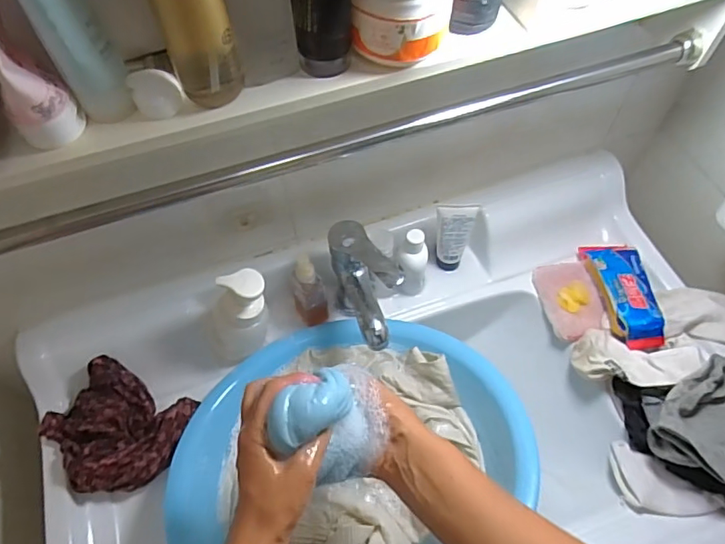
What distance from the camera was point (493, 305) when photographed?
75.7cm

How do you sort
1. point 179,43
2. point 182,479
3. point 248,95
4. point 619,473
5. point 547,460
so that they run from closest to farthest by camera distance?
point 179,43 → point 248,95 → point 182,479 → point 619,473 → point 547,460

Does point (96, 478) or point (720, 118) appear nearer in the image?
point (96, 478)

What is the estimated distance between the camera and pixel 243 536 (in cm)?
34.8

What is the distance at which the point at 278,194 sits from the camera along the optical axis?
585 mm

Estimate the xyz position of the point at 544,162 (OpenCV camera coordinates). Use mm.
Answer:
(256, -154, 729)

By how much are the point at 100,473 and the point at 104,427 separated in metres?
0.052

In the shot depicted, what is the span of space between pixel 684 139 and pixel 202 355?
0.715m

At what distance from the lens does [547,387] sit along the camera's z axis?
708mm

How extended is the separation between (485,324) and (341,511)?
0.338m

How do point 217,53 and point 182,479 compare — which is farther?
point 182,479

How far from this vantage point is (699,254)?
779mm

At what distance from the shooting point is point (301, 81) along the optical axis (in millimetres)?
371

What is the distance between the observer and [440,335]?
2.071 feet

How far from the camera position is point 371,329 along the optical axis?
22.24 inches

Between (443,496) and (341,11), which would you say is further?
(443,496)

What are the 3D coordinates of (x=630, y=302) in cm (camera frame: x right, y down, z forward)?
(34.1, 3.9, 66.2)

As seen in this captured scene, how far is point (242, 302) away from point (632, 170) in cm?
64.3

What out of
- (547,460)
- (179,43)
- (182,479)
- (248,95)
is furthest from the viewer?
(547,460)

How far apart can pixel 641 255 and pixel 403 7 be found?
20.92 inches

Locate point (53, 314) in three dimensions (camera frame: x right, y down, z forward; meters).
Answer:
(-0.373, 0.051, 0.616)

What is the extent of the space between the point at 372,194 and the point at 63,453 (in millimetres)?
479

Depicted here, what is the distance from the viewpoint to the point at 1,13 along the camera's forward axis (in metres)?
0.313
